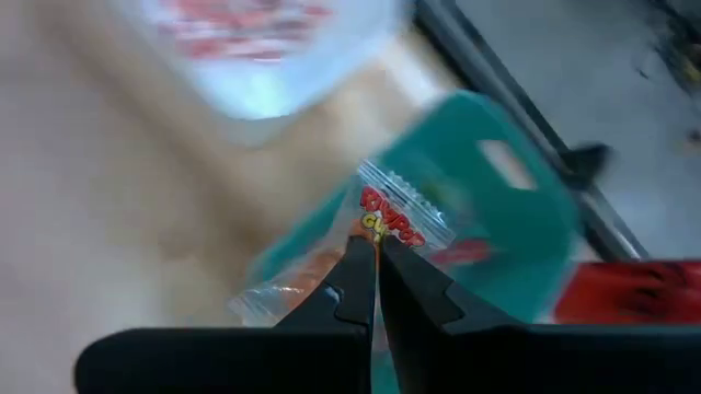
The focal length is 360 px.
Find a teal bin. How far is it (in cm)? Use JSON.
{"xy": [527, 218], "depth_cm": 27.0}
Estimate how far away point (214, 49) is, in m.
0.256
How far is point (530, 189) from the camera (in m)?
0.263
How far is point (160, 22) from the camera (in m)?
0.249
